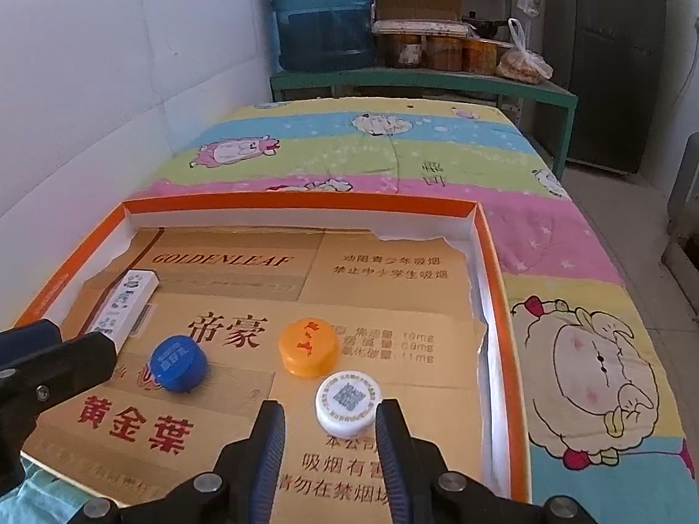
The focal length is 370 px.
width of the orange cap at (308, 343): 29 mm
the white cap at (348, 398) z-depth: 163 mm
the orange cap at (308, 343) observed depth: 184 mm
